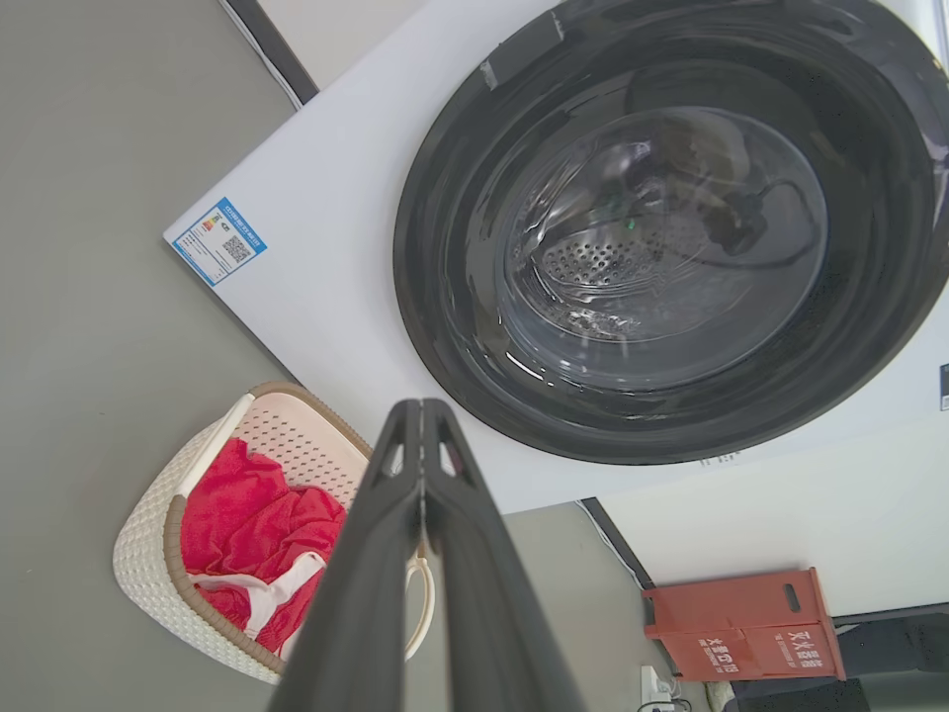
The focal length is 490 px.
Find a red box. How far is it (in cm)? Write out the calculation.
Position in the image: (742, 629)
Endpoints: (664, 644), (830, 623)
Span in pixels = √((830 - 664)² + (644 - 623)²) = 167 px
Physical span ≈ 54.5 cm
Distance = focal length · physical span / span in pixels = 490 · 54.5 / 167 = 159.9 cm
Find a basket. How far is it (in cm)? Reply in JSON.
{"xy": [277, 418], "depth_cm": 54.8}
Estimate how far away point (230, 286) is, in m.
0.622
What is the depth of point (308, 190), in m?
0.517
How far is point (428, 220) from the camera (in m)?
0.481
